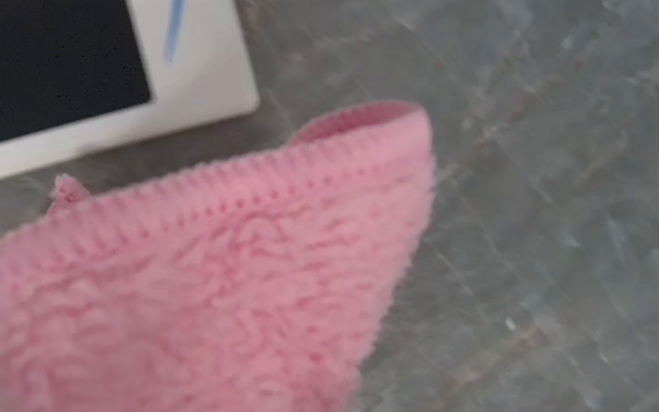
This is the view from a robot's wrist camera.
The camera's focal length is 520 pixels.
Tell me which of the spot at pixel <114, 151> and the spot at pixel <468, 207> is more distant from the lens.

spot at pixel <468, 207>

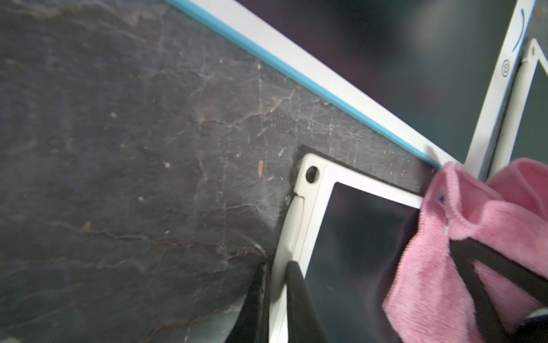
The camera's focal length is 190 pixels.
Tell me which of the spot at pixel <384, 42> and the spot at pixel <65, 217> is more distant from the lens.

spot at pixel <384, 42>

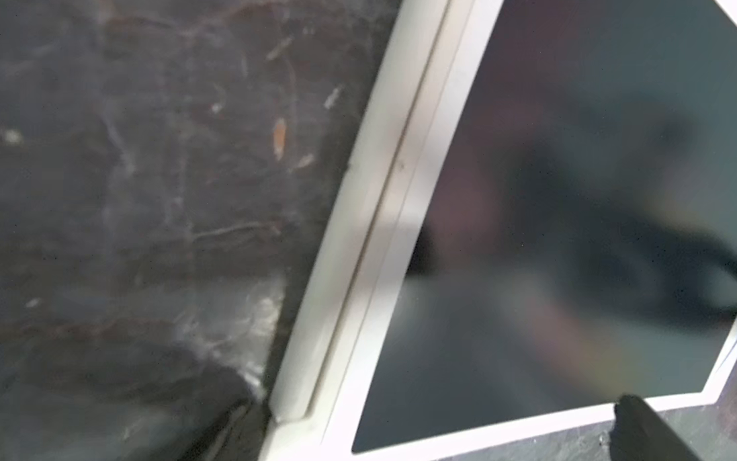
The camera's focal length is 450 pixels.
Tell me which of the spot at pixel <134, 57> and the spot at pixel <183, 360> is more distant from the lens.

spot at pixel <183, 360>

